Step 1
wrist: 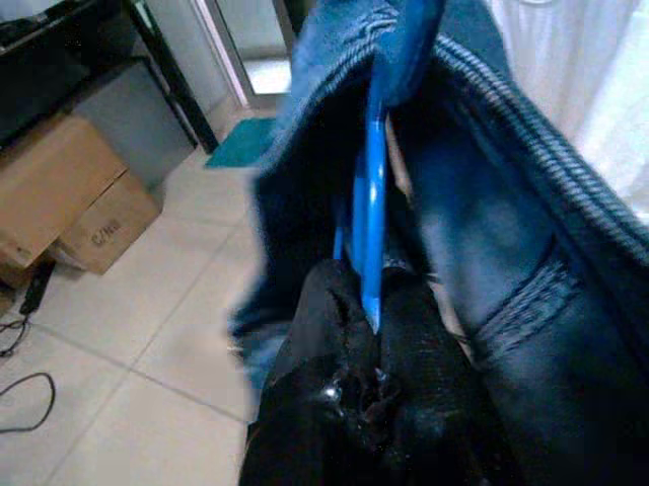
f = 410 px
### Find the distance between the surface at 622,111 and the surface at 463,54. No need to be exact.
378 millimetres

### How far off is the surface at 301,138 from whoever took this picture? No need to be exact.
87 millimetres

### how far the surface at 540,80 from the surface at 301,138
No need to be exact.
434 millimetres

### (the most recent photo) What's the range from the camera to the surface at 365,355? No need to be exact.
63 millimetres

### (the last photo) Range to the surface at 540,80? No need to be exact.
425 millimetres

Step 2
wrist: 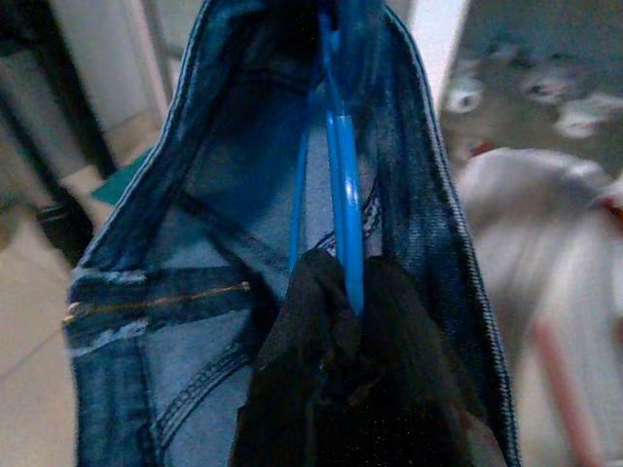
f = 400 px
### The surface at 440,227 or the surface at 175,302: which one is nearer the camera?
The surface at 440,227

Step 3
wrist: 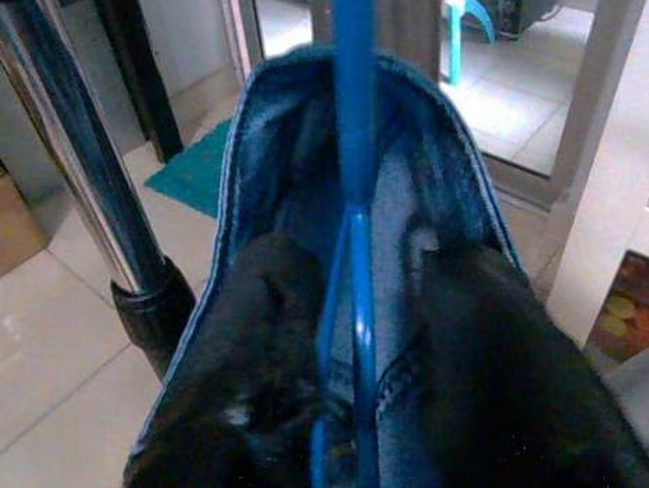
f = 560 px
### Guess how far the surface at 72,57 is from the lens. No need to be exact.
174 millimetres

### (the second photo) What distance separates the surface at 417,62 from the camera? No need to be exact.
103 millimetres

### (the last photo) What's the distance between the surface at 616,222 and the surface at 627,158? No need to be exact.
75 millimetres

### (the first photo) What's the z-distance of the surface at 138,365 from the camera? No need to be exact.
1070 millimetres

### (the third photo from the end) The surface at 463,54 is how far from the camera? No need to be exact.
67 millimetres

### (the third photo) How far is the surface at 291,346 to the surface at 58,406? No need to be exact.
1073 millimetres

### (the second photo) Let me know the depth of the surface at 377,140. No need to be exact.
113 millimetres

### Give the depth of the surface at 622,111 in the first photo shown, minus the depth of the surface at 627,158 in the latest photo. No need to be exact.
-159 millimetres

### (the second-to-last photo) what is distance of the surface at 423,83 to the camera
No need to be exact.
102 millimetres

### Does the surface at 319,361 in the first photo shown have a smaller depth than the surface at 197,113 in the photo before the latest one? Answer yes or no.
Yes

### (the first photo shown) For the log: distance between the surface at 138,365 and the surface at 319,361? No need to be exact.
1160 millimetres

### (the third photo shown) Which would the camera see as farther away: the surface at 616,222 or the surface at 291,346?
The surface at 616,222

